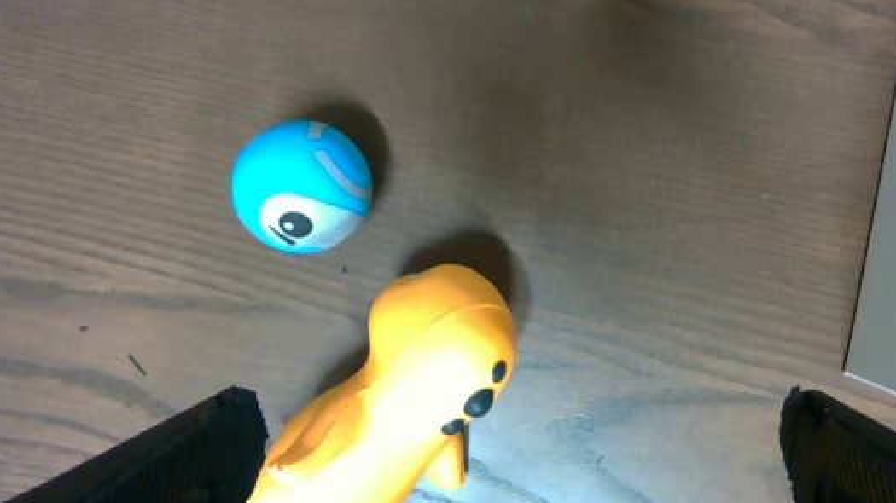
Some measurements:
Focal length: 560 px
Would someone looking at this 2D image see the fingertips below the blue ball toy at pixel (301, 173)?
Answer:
yes
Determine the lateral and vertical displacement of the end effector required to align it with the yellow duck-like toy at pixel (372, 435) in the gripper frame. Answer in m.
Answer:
0.054 meters left, 0.093 meters down
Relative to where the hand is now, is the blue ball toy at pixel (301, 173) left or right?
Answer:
left
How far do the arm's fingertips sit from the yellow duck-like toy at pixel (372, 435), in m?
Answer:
0.136 meters
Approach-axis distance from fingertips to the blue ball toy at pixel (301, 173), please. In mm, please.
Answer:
138 millimeters
